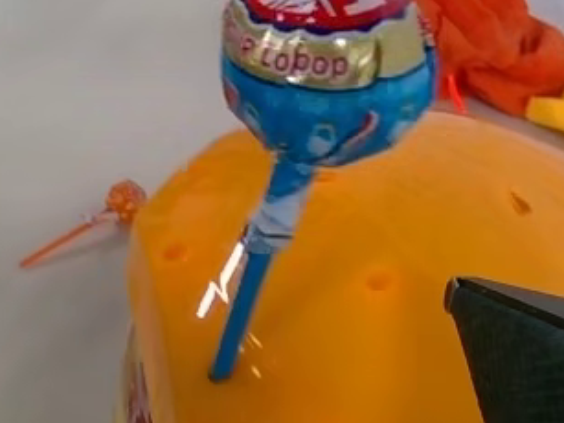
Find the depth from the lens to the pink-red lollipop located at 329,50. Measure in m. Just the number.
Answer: 0.095
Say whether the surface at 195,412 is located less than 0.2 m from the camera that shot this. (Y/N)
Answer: Y
